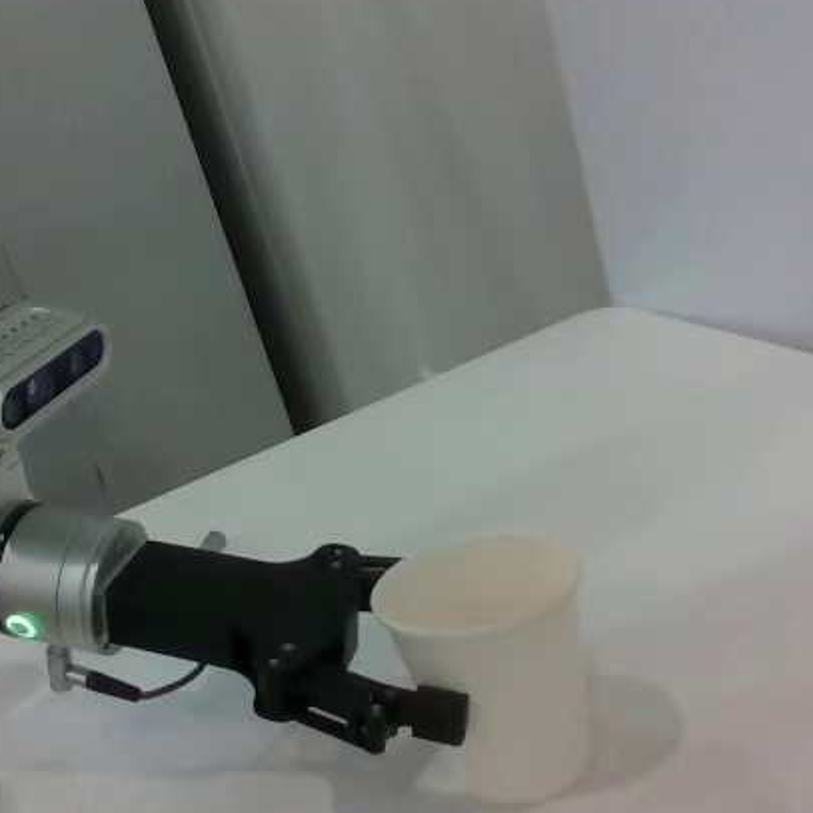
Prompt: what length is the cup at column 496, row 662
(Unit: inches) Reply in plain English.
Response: Measured along its longest side, the cup at column 496, row 662 is about 3.9 in.

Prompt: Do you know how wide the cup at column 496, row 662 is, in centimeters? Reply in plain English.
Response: The physical width of the cup at column 496, row 662 comes out to 6.4 cm.

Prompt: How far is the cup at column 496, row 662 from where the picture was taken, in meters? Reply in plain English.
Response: Measured from the camera, the cup at column 496, row 662 is 0.414 m away.

